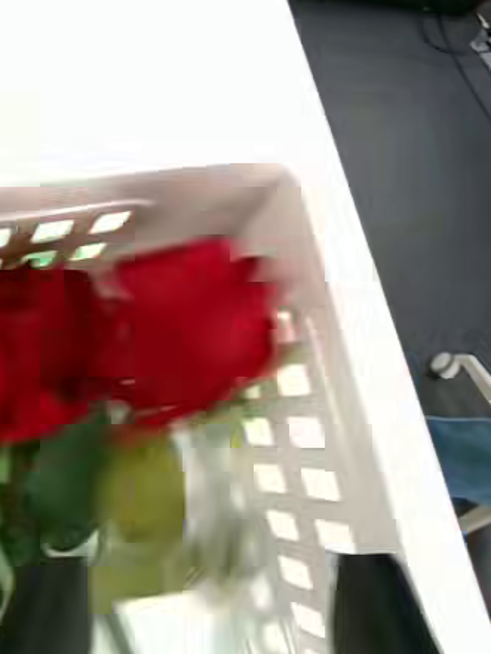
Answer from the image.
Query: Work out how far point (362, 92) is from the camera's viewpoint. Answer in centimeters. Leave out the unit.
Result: 150.3
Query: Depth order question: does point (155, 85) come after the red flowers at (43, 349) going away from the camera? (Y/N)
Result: Y
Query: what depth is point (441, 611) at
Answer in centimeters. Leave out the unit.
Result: 26.3
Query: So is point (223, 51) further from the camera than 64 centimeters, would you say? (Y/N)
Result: N
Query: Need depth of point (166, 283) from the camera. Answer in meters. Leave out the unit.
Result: 0.212
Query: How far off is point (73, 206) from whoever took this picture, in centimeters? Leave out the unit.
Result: 21.2
